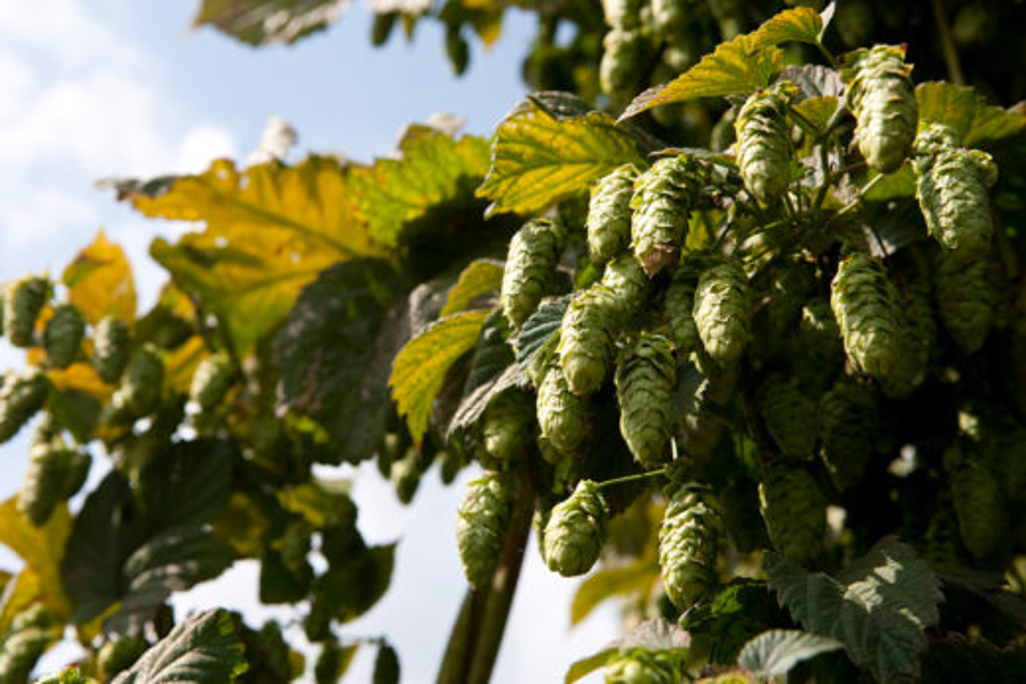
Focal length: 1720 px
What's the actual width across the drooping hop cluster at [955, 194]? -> about 23 millimeters
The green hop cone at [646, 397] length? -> about 37 millimeters
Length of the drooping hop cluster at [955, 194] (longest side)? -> about 40 millimeters
